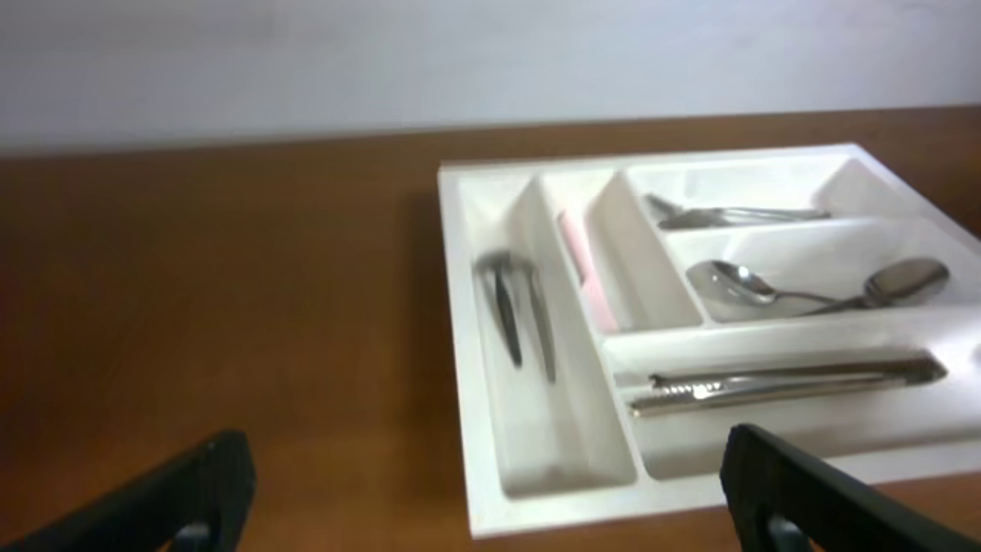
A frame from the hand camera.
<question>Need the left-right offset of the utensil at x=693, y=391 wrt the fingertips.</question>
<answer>14 centimetres right.</answer>
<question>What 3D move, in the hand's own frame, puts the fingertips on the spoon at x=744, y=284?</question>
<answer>21 centimetres right, 11 centimetres down, 30 centimetres forward.</answer>
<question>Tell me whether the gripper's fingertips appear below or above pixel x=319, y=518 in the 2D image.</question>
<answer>Above.</answer>
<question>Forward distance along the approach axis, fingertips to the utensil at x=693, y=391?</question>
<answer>About 20 centimetres.</answer>
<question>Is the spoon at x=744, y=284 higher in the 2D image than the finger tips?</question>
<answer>Yes.</answer>
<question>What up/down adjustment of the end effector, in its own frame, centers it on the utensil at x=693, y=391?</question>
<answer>15 centimetres down.</answer>
